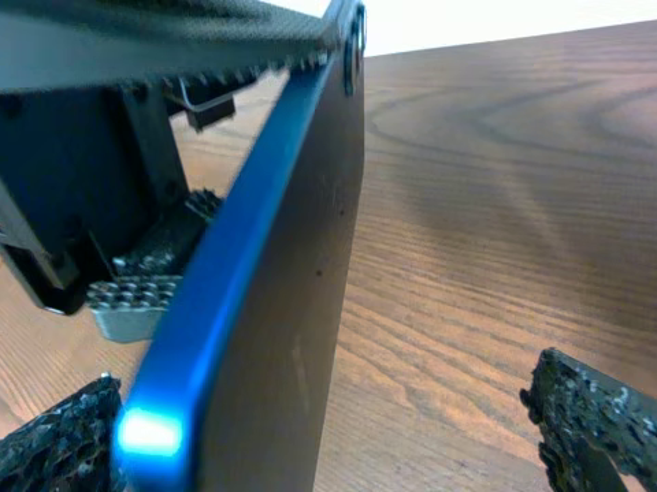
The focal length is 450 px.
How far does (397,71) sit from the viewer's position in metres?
0.48

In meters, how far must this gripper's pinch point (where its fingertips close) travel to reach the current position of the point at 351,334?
0.24

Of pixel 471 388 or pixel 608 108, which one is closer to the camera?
pixel 471 388

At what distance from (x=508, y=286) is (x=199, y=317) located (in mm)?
287

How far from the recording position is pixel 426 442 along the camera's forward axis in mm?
272

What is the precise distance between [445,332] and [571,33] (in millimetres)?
291

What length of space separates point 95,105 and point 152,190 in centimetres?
3.6

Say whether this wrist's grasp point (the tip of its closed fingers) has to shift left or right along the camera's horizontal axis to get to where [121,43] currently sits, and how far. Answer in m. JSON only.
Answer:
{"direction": "left", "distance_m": 0.034}

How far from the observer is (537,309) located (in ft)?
0.93

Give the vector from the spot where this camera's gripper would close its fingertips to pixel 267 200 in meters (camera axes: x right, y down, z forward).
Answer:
(-0.004, -0.040, -0.037)

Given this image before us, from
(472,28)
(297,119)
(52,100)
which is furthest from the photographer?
(472,28)

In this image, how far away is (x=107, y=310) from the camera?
0.446 ft

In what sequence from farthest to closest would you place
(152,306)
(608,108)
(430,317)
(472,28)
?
(472,28), (608,108), (430,317), (152,306)

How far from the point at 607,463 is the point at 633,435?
0.01 m

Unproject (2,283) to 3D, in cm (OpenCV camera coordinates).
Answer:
(-52.3, 6.1, 68.5)

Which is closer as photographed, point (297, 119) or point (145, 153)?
point (297, 119)

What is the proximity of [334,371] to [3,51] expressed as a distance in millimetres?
285

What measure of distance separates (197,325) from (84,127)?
0.355 feet

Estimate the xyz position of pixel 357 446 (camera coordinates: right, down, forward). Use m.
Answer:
(0.019, 0.131, 0.290)

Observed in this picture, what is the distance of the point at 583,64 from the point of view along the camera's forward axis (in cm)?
36.7

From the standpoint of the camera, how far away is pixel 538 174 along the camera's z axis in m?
0.33

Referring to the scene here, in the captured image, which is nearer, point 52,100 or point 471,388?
point 52,100

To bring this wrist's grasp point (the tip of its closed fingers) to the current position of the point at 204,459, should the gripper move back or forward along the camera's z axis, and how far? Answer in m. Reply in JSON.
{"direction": "back", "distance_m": 0.056}

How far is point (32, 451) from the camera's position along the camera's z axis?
0.07 m

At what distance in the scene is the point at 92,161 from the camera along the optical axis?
0.430 feet

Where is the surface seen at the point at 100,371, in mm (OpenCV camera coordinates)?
(-240, 132, 456)

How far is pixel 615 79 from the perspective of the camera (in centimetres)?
34.5
